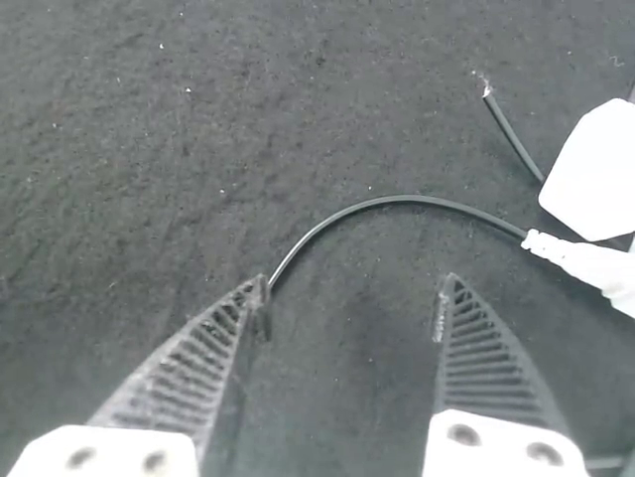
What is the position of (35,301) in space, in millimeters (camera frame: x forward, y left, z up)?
(166, 101, -26)

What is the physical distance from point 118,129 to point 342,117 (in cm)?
9.1

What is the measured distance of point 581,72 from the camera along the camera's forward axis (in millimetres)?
197

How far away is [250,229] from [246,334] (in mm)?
71

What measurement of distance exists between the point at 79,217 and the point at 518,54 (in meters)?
0.194

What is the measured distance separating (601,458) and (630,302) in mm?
57

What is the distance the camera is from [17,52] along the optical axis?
18.7cm

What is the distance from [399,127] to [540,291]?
8.5cm

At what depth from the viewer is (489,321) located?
0.354 feet

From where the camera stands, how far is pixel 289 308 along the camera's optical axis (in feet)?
0.555

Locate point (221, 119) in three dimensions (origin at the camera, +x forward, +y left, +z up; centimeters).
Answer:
(18.4, 3.7, 4.6)

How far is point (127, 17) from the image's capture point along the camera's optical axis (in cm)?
19.3

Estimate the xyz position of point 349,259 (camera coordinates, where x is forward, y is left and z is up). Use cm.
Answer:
(17.4, -1.5, -1.1)

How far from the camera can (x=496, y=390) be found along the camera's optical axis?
89mm

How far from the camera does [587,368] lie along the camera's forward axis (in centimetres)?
16.9

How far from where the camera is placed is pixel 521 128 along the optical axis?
0.623 feet

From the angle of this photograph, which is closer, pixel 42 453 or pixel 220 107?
pixel 42 453

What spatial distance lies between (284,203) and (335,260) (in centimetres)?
3.1

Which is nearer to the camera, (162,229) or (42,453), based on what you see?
(42,453)

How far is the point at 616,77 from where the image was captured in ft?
0.648
